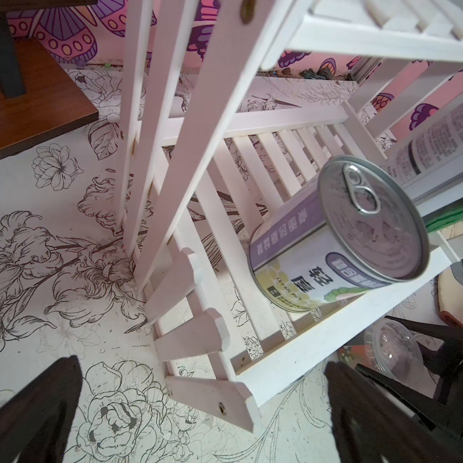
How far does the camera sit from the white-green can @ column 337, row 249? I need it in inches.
5.2 in.

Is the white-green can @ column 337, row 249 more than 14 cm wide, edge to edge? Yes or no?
No.

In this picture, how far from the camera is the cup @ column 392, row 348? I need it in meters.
0.301 m.

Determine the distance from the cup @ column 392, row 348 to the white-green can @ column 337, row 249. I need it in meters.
0.258 m.

